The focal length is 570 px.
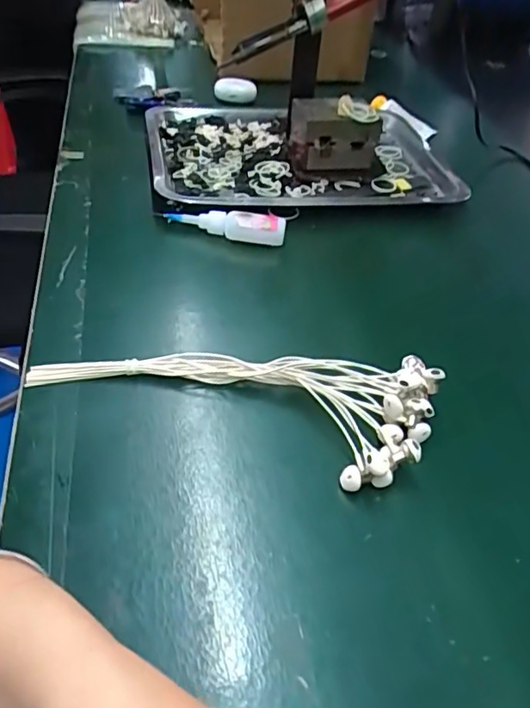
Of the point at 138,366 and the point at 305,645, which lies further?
the point at 138,366

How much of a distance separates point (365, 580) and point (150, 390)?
0.195 m

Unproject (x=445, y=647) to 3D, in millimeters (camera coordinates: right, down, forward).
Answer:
(93, 151, 291)

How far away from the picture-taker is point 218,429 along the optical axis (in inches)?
15.20

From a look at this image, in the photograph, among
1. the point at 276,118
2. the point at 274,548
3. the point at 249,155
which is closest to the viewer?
the point at 274,548

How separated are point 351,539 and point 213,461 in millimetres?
98

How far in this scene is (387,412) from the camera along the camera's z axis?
1.243ft

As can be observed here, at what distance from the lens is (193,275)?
54.6cm

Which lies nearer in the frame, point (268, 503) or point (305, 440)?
point (268, 503)

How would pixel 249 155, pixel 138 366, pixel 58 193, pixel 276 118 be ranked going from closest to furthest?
pixel 138 366
pixel 58 193
pixel 249 155
pixel 276 118

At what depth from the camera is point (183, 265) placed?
54.7 cm

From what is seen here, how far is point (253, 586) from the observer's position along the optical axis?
12.07 inches

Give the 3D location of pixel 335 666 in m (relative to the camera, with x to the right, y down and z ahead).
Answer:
(0.035, 0.153, 0.278)

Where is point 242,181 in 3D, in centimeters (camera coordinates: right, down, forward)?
(-2.6, -19.4, 63.8)

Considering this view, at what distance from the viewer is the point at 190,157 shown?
0.666 meters

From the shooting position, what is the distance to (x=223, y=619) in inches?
11.52

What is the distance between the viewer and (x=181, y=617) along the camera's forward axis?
0.960 feet

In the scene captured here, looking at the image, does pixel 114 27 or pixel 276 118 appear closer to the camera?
pixel 276 118

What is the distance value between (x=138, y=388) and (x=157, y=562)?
13.8 centimetres

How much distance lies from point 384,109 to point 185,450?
2.038ft

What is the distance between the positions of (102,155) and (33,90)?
1.659 ft

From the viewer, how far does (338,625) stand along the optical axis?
0.292 m

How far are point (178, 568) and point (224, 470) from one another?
2.74 inches
